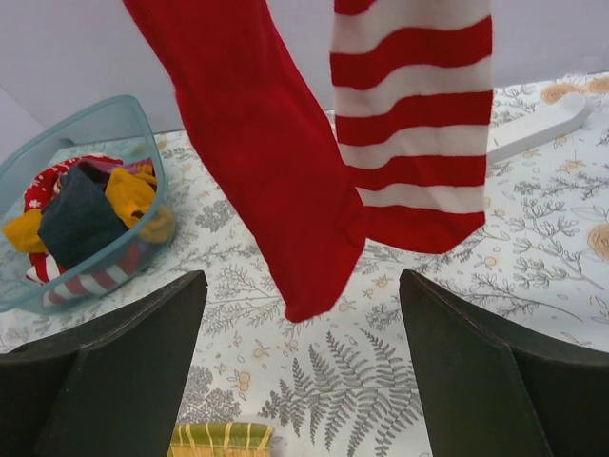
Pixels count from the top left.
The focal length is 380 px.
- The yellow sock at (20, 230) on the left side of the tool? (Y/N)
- Y.
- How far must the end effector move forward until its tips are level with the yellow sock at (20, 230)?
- About 19.7 centimetres.
